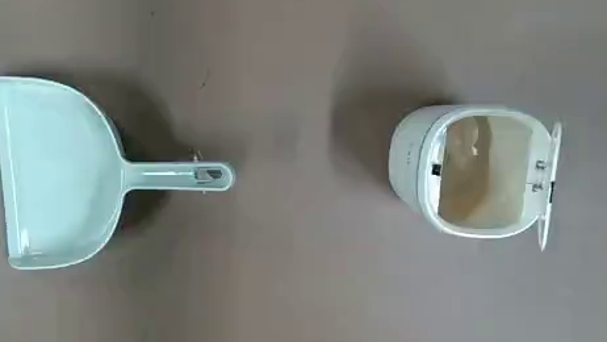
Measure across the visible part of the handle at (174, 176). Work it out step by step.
True size: about 12.2 cm
Edge pixels: (126, 176), (234, 176)
Size in the image = 234 - 126 = 108 px
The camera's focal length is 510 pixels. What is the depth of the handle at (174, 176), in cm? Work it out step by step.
Depth = focal length * true size / size in the image = 510 * 12.2 / 108 = 57.6 cm
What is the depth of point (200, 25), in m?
0.599
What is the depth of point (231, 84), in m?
0.610
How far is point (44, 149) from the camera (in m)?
0.618
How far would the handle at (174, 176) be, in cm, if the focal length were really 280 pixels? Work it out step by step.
Depth = focal length * true size / size in the image = 280 * 12.2 / 108 = 31.6 cm
